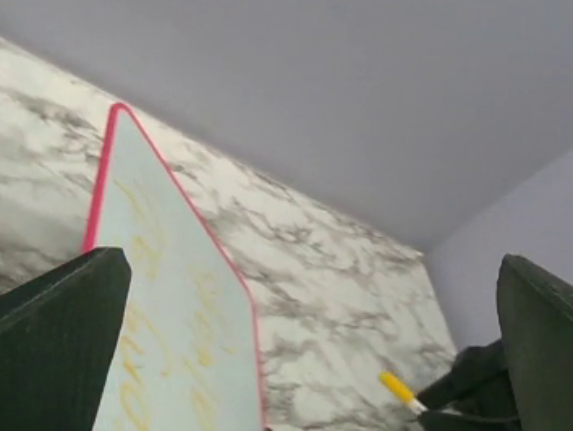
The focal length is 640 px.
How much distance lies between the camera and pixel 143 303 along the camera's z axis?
0.459 meters

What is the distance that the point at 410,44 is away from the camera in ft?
2.800

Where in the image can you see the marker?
(395, 388)

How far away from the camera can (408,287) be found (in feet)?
3.579

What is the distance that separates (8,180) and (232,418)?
0.314m

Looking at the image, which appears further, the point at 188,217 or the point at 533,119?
the point at 533,119

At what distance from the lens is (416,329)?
101.9cm

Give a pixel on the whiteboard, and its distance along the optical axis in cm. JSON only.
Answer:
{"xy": [174, 363], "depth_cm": 47.3}

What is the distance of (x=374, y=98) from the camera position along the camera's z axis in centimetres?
91.7

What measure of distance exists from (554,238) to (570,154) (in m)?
0.153

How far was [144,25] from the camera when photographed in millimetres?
771

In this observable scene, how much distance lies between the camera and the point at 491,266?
111.1 cm

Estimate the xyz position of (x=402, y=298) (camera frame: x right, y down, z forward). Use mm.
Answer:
(193, 137, 1045)

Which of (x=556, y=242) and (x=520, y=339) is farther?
(x=556, y=242)

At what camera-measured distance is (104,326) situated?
0.139 metres

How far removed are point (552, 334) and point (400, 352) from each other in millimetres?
859

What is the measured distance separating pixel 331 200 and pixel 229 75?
313 millimetres

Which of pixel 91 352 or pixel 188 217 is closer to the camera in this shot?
pixel 91 352

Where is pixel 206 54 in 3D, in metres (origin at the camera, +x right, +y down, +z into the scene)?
(-0.102, -0.207, 0.814)
